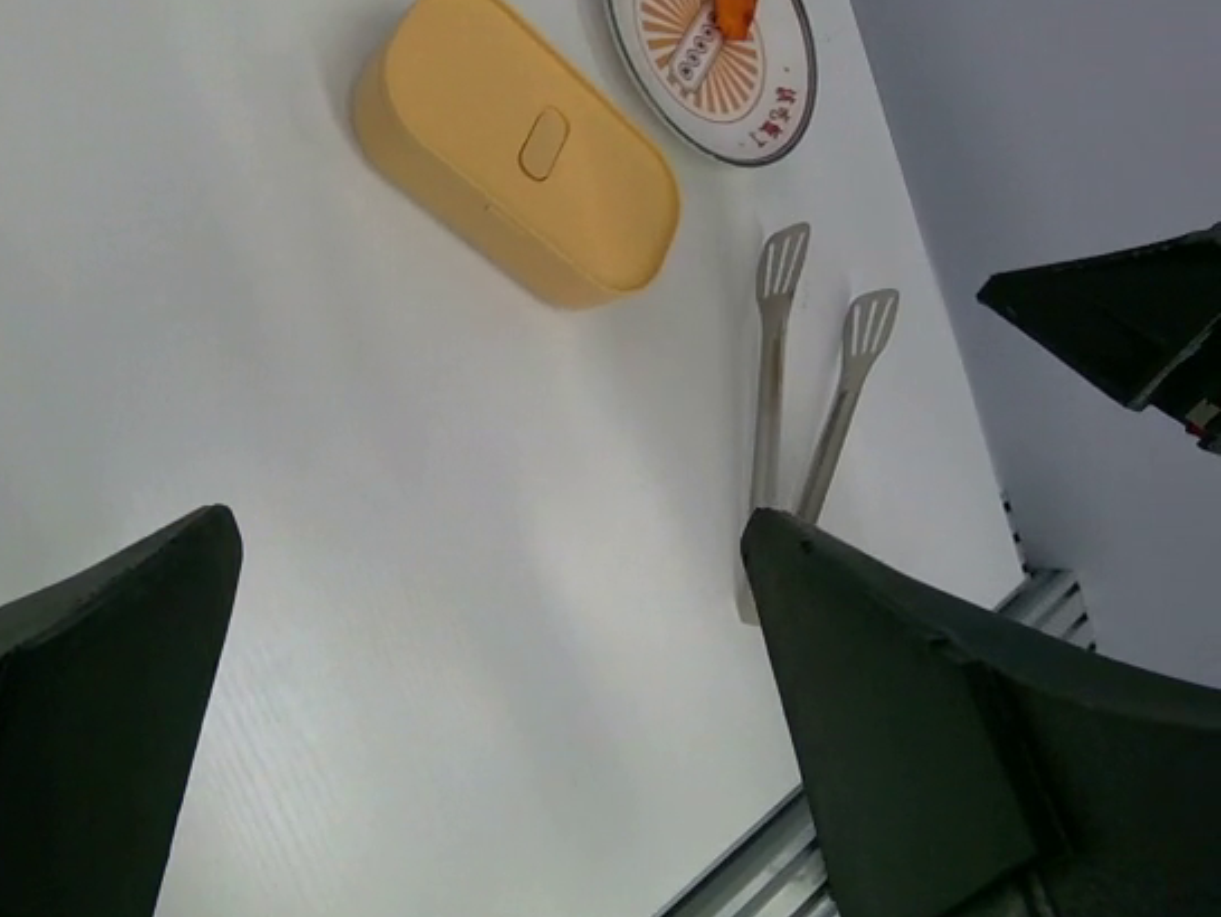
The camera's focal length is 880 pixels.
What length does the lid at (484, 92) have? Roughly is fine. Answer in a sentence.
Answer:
That's around 0.18 m.
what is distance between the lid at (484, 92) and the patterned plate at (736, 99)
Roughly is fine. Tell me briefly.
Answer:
About 0.25 m.
